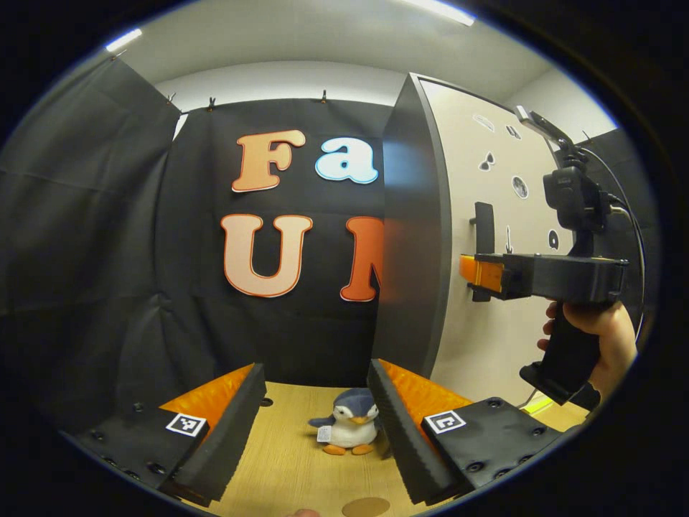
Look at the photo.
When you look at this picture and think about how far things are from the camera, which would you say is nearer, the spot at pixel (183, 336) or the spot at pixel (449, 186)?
It's the spot at pixel (449, 186).
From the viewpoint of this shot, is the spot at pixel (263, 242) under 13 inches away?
No.
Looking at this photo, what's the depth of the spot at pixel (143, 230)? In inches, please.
It's roughly 23.3 inches from the lens.
